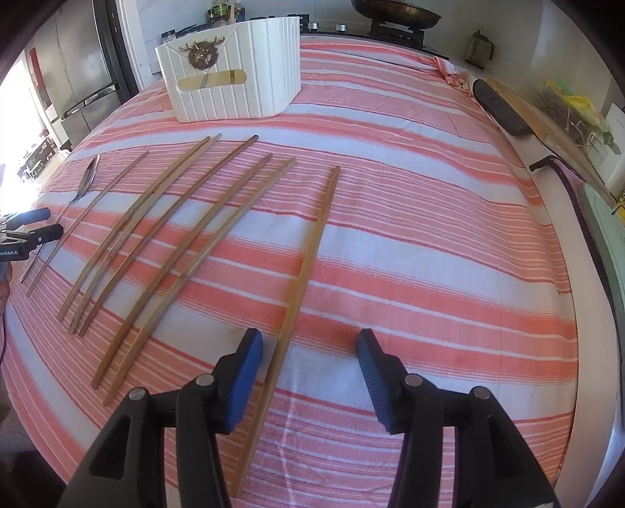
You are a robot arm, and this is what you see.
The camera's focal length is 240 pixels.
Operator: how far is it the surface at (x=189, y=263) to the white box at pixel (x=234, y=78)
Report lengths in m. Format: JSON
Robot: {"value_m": 0.207}
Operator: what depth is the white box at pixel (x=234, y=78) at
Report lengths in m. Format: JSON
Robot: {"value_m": 0.189}
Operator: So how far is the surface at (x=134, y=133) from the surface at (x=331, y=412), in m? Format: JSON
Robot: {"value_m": 0.425}
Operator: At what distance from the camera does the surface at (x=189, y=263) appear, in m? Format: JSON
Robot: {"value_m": 0.143}
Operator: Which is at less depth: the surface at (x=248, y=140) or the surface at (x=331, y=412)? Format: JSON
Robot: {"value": "surface at (x=331, y=412)"}
